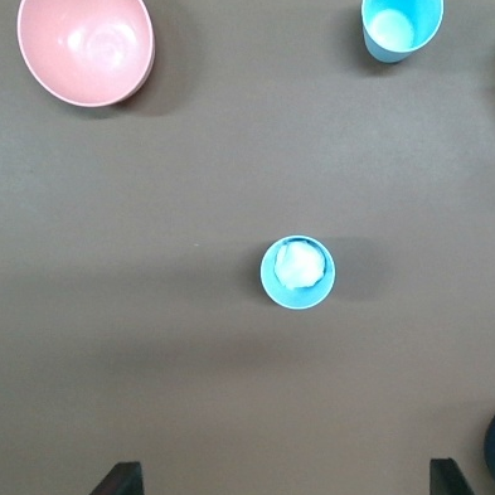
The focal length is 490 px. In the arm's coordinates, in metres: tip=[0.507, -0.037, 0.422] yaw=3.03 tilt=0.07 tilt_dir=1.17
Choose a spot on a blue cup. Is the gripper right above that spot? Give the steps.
Blue cup: pixel (301, 294)
Going straight down, the gripper lands at: (315, 274)
Offset right in the image ≈ -0.016 m
Offset up in the image ≈ -0.020 m
Image right, in the arm's axes = (cos(yaw), sin(yaw)) = (cos(3.03), sin(3.03)) = (-0.994, 0.111)
Image up, in the arm's axes = (-sin(yaw), cos(yaw)) = (-0.111, -0.994)
Move = offset right × image right + offset up × image up = -0.016 × (-0.994, 0.111) + (-0.020) × (-0.111, -0.994) = (0.018, 0.018) m
New position = tip + move = (0.507, -0.037) + (0.018, 0.018) = (0.525, -0.019) m
Distance to move = √(0.018² + 0.018²) = 0.025 m
Lined up (within 0.02 m)? 0.025 ≥ 0.02, so no
